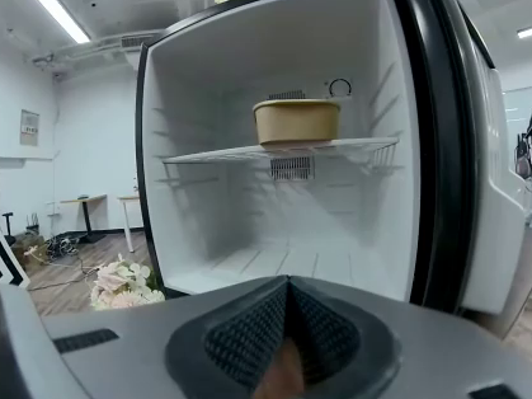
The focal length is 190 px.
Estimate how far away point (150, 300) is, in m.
0.249
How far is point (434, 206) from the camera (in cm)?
16.2
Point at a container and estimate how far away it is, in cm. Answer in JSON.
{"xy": [283, 120], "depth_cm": 21.6}
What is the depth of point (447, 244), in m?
0.149
